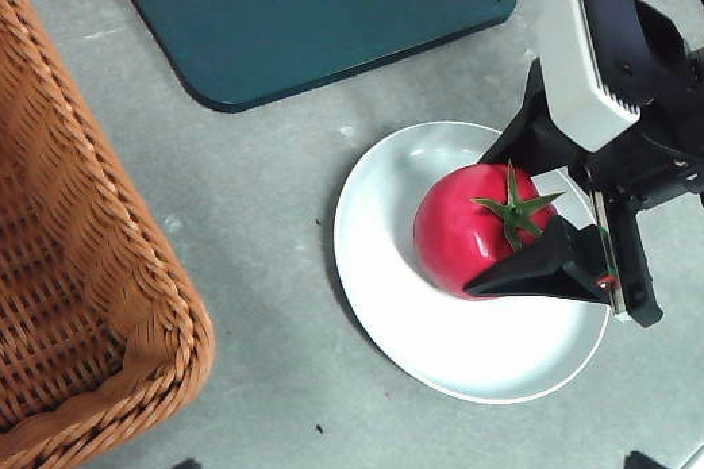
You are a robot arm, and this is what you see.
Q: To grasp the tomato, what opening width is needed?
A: 0.076 m
